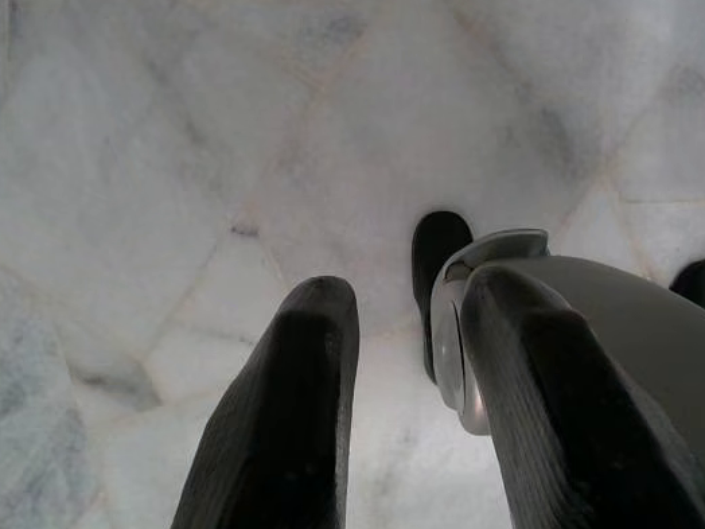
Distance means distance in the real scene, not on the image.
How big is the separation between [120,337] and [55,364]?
9.3 centimetres

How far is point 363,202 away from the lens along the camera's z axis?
642 mm

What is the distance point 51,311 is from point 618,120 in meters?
0.719

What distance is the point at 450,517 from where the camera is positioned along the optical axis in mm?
664

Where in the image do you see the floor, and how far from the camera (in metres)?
(139, 135), 0.665 metres

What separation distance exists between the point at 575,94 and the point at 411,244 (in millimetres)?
254

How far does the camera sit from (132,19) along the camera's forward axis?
2.147ft

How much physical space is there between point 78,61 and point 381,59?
365mm

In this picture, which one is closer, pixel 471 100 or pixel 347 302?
pixel 347 302

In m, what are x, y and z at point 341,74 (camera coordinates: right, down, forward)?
(-0.013, -0.220, 0.634)

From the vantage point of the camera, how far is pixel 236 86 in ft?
2.123

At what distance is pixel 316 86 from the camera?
63.7 cm

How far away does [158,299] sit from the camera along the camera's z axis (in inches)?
26.72

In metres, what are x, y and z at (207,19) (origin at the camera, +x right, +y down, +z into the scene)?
(-0.170, -0.288, 0.645)

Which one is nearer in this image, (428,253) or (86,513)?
(428,253)

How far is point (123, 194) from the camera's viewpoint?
673mm

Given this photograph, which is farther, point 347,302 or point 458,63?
point 458,63

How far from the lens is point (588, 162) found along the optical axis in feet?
2.023
